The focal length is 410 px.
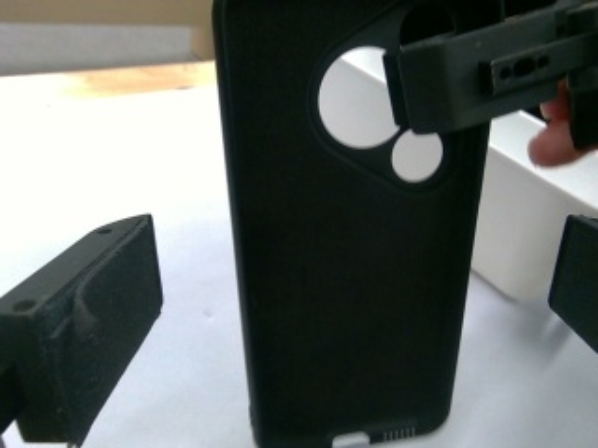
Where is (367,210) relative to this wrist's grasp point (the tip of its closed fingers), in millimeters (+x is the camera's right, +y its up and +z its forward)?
(5, 6, -5)

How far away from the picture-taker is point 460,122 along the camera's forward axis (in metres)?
0.09

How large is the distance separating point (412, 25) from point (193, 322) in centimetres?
18.5

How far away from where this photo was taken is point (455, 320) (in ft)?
0.43

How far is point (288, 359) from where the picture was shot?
12.0 cm

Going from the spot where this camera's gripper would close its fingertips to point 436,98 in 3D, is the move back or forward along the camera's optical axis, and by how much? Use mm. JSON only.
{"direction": "back", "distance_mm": 26}

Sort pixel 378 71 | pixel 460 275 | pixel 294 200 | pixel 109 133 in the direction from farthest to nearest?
pixel 378 71 → pixel 109 133 → pixel 460 275 → pixel 294 200

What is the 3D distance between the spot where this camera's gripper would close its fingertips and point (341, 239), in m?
0.004

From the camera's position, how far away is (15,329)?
0.07m

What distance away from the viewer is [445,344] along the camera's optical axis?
0.14 metres

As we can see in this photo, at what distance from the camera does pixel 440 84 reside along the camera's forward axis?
8.3 cm

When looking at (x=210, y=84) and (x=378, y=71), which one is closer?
(x=378, y=71)

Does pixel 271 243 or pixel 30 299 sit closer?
pixel 30 299

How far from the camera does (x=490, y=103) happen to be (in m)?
0.09

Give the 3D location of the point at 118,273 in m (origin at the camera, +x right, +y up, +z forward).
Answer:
(-0.041, -0.011, 0.095)

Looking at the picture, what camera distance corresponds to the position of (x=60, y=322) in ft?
0.25

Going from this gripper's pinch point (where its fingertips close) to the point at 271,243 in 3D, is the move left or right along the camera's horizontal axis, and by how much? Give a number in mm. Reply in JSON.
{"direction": "left", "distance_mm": 20}

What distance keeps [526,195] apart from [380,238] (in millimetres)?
186

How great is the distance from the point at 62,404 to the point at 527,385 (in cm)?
25.5

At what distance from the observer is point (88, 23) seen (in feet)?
4.72

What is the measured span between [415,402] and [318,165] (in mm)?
102

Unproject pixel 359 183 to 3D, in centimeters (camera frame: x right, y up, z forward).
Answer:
(1.5, 1.0, 10.2)

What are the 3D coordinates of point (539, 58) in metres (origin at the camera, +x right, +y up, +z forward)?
(0.050, 0.035, 0.083)

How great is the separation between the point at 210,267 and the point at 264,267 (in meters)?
0.16

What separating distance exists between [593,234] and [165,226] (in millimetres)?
236

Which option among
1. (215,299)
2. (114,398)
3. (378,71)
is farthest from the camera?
(378,71)

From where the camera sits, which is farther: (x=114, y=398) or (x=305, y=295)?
(x=114, y=398)
